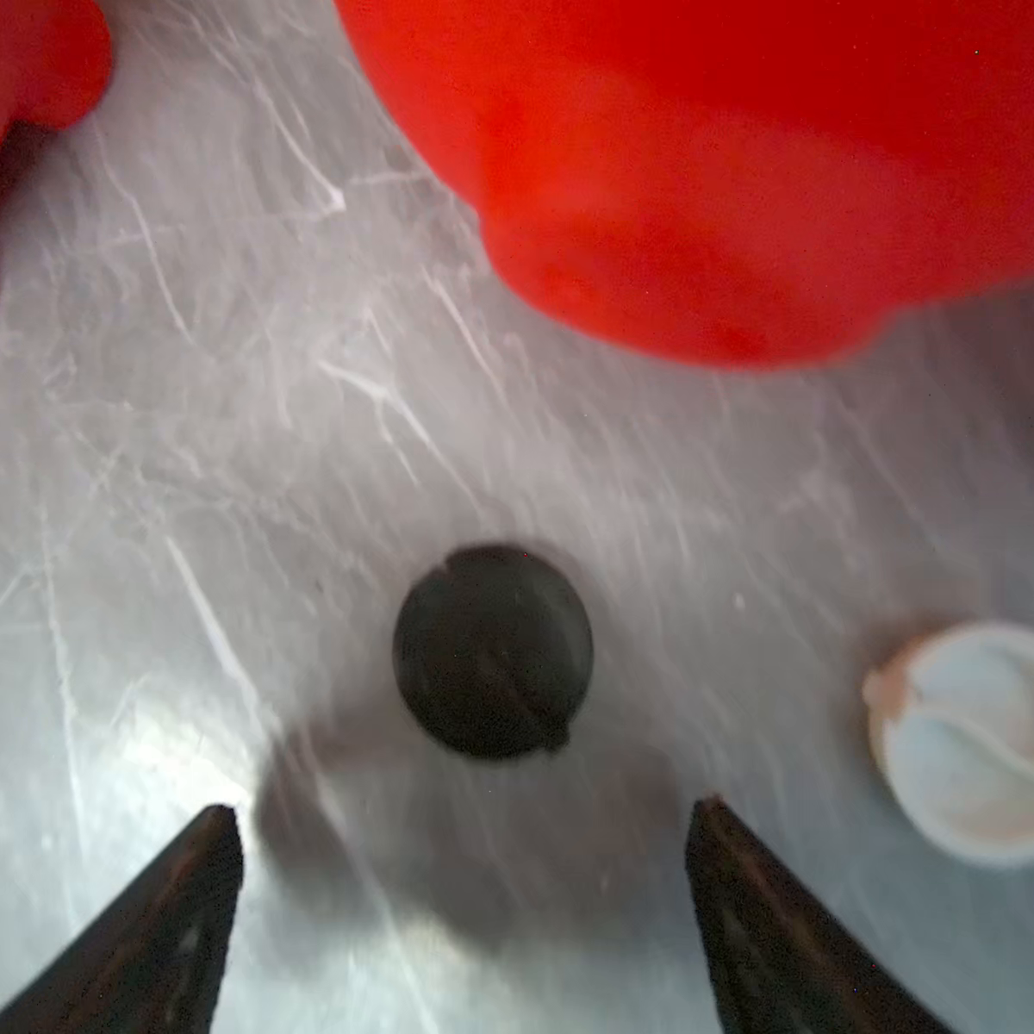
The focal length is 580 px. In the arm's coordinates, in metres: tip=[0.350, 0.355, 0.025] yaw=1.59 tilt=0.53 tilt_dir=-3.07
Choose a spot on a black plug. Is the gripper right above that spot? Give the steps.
Black plug: pixel (491, 651)
Spot straight below the gripper: (470, 812)
Error right in the image ≈ 0.004 m
Error up in the image ≈ 0.028 m
Image right, in the arm's axes = (cos(yaw), sin(yaw)) = (cos(1.59), sin(1.59)) = (-0.019, 1.000)
Image up, in the arm's axes = (-sin(yaw), cos(yaw)) = (-1.000, -0.019)
Move = error right × image right + error up × image up = 0.004 × (-0.019, 1.000) + 0.028 × (-1.000, -0.019) = (-0.028, 0.003) m
Target = tip + move = (0.350, 0.355) + (-0.028, 0.003) = (0.322, 0.358) m
Distance to move = √((-0.028)² + 0.003²) = 0.028 m
Lined up (within 0.02 m)? 0.028 ≥ 0.02, so no
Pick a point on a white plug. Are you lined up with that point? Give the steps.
White plug: pixel (988, 744)
Spot straight below the gripper: (470, 812)
Error right in the image ≈ 0.085 m
Error up in the image ≈ 0.014 m
Image right, in the arm's axes = (cos(yaw), sin(yaw)) = (cos(1.59), sin(1.59)) = (-0.019, 1.000)
Image up, in the arm's axes = (-sin(yaw), cos(yaw)) = (-1.000, -0.019)
Move = error right × image right + error up × image up = 0.085 × (-0.019, 1.000) + 0.014 × (-1.000, -0.019) = (-0.016, 0.085) m
Target = tip + move = (0.350, 0.355) + (-0.016, 0.085) = (0.334, 0.440) m
Distance to move = √((-0.016)² + 0.085²) = 0.086 m
Lined up (within 0.02 m)? 0.086 ≥ 0.02, so no
